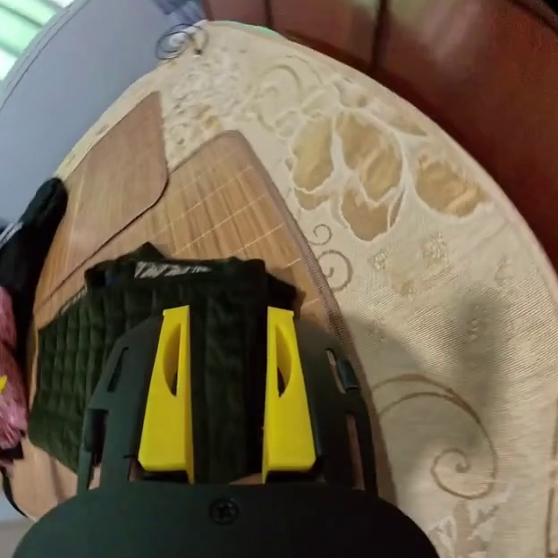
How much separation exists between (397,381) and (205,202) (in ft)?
1.258

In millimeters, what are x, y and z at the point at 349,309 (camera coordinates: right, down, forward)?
(78, 32, 272)

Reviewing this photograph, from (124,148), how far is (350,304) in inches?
30.49

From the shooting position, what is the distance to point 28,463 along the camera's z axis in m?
0.391

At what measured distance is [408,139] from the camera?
247 mm

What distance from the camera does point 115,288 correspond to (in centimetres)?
36.0

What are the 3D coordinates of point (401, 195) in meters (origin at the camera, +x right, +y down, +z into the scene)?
(0.130, -0.090, 0.248)

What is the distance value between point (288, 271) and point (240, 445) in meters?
0.210

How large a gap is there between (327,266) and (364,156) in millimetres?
139

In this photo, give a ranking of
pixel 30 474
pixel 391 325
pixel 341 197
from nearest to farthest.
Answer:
pixel 391 325 < pixel 341 197 < pixel 30 474

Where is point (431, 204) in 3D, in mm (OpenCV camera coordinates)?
(152, -77, 225)

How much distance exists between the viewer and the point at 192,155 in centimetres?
47.4

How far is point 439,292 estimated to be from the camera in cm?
21.4

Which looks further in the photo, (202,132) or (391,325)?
(202,132)

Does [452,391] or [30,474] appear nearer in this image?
[452,391]

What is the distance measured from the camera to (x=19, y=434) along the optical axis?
1.367 feet

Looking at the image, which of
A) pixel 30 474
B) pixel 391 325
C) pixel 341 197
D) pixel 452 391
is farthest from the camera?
pixel 30 474

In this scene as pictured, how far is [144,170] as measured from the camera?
0.529 m

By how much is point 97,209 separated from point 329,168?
0.613m

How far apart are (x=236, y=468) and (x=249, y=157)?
0.448 metres

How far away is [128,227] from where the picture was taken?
47.5 cm

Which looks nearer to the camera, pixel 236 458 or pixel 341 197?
pixel 236 458

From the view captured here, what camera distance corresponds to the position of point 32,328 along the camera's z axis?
552 mm
